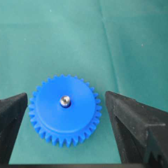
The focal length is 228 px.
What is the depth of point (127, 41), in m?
0.355
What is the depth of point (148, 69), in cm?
33.7
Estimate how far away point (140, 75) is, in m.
0.333
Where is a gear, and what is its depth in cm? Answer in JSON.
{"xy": [64, 110], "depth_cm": 27.0}
